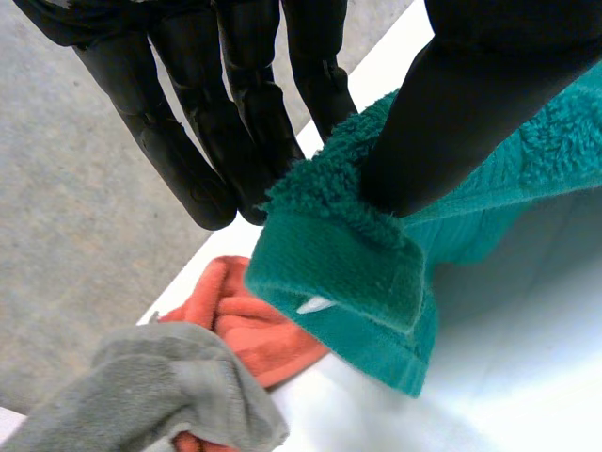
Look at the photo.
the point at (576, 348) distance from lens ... 22.6 centimetres
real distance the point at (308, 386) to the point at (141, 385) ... 14.0 centimetres
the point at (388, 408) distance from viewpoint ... 27.3 centimetres
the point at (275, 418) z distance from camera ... 31.4 centimetres
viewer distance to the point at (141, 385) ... 28.6 centimetres
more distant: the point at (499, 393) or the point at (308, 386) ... the point at (308, 386)
